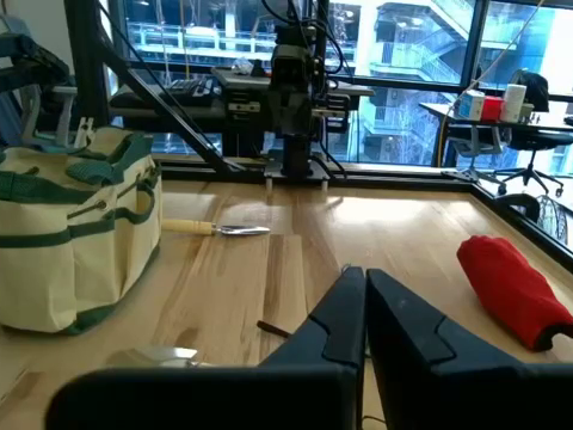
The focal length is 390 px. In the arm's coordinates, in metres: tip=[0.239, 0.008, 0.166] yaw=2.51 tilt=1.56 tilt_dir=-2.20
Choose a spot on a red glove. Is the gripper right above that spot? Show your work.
Red glove: pixel (510, 286)
Going straight down, the gripper lands: below the picture
Error right in the picture ≈ 0.179 m
Error up in the picture ≈ 0.243 m
Picture right, in the arm's axes = (cos(yaw), sin(yaw)) = (cos(2.51), sin(2.51)) = (-0.807, 0.590)
Picture up, in the arm's axes = (-sin(yaw), cos(yaw)) = (-0.590, -0.807)
Move = error right · picture right + error up · picture up = 0.179 · (-0.807, 0.590) + 0.243 · (-0.590, -0.807) = (-0.288, -0.090) m
Target = tip + move = (0.239, 0.008) + (-0.288, -0.090) = (-0.049, -0.082) m
Length of the move = √((-0.288)² + (-0.090)²) = 0.302 m
Lined up (within 0.02 m)? 0.302 ≥ 0.02, so no
